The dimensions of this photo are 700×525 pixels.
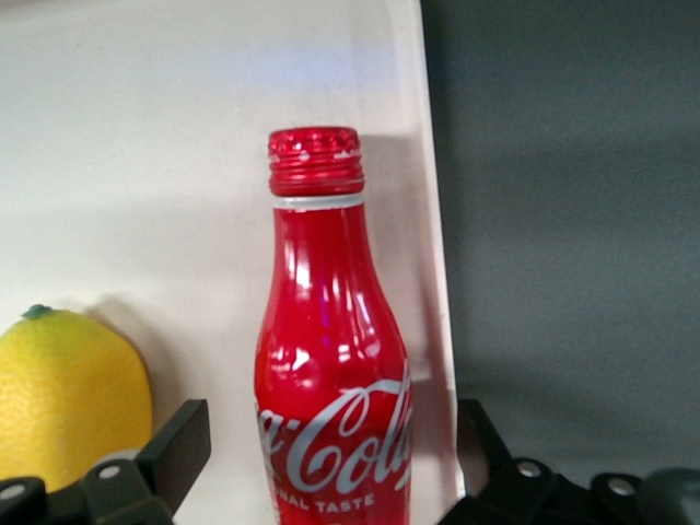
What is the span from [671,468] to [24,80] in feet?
0.948

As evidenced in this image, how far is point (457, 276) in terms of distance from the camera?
0.154 meters

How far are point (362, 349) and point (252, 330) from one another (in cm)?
6.2

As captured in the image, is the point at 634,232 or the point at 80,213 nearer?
the point at 634,232

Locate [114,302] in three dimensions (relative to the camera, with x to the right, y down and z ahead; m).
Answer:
(-0.101, 0.016, 0.175)

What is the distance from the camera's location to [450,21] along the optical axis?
139 mm

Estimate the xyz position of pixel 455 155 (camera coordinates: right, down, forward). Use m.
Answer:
(0.035, -0.037, 0.146)

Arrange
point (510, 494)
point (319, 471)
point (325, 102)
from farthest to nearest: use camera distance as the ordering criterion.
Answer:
point (325, 102) > point (319, 471) > point (510, 494)

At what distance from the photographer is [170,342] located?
17.4 centimetres

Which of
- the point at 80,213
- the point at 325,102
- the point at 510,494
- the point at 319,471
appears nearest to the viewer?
the point at 510,494

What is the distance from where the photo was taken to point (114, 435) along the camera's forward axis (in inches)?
5.80

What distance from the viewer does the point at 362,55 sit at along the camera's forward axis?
0.473ft

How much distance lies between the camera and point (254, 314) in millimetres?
167

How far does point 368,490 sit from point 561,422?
7.9 centimetres

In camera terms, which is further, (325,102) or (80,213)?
(80,213)

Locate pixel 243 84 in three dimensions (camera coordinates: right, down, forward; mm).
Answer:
(-40, -65, 152)

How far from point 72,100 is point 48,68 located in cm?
1.5

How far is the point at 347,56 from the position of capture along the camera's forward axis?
145 millimetres

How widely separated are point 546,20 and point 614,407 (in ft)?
0.448

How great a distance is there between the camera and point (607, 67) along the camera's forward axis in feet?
0.433

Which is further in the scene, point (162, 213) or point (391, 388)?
point (162, 213)

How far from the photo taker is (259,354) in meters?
0.135

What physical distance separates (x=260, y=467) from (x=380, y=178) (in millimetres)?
130
